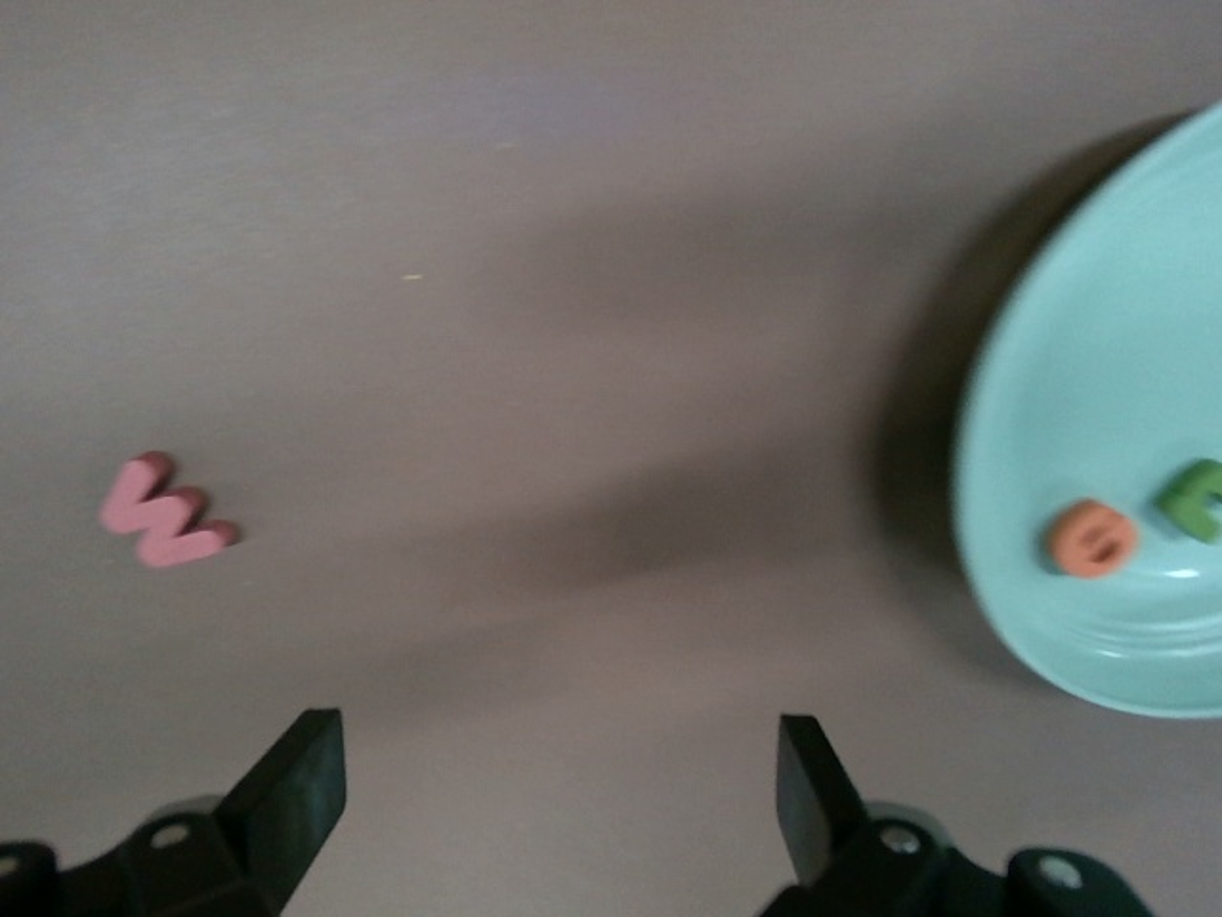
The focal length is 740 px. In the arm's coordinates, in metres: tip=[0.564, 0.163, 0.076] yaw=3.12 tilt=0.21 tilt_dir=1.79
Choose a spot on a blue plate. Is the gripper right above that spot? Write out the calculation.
Blue plate: at (1096, 383)
Spot straight below the gripper: (567, 566)
Offset right in the picture ~ 0.165 m
Offset up in the picture ~ 0.059 m
Picture right, in the arm's axes = (cos(yaw), sin(yaw)) = (cos(3.12), sin(3.12)) = (-1.000, 0.022)
Picture up, in the arm's axes = (-sin(yaw), cos(yaw)) = (-0.022, -1.000)
Move = offset right * picture right + offset up * picture up = 0.165 * (-1.000, 0.022) + 0.059 * (-0.022, -1.000) = (-0.166, -0.055) m
Goal = tip + move = (0.564, 0.163) + (-0.166, -0.055) = (0.398, 0.108) m
Length of the move = sqrt((-0.166)**2 + (-0.055)**2) = 0.175 m
Lined up (within 0.02 m)? 0.175 >= 0.02, so no
